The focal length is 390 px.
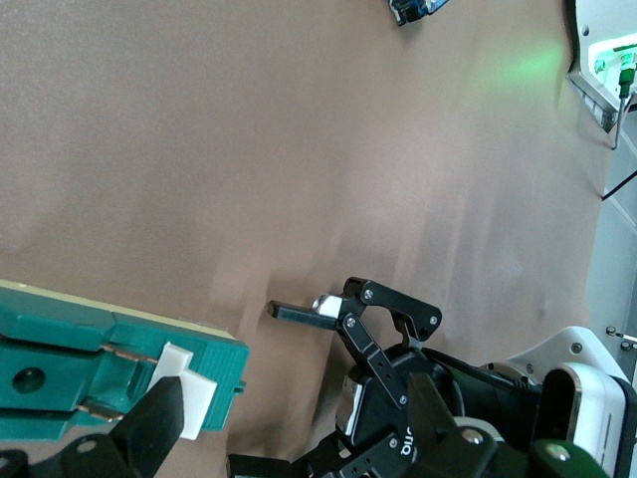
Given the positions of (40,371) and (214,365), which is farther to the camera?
(214,365)

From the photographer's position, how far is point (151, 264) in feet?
0.629

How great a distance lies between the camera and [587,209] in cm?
54.1

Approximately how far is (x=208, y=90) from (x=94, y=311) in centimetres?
12.2

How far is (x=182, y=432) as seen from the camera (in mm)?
163

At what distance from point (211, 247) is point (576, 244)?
51.9cm

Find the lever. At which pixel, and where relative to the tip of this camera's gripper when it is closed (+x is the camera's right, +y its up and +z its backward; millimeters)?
(195, 392), offset (-43, -6, -2)

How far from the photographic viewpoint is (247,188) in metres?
0.220

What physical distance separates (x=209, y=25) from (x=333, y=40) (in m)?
0.085

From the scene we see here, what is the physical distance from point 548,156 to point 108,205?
0.466 metres

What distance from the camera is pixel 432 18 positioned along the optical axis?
1.001ft

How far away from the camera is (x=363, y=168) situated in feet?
0.897

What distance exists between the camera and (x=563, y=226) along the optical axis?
49.3 cm

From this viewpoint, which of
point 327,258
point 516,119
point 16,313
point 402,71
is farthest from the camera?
point 516,119

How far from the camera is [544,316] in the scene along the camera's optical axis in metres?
0.482

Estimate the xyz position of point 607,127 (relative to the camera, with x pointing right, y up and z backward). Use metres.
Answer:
(0.419, 0.165, -0.557)

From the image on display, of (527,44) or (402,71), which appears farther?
(527,44)

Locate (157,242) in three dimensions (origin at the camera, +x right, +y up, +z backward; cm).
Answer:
(-8.2, -0.1, -19.3)
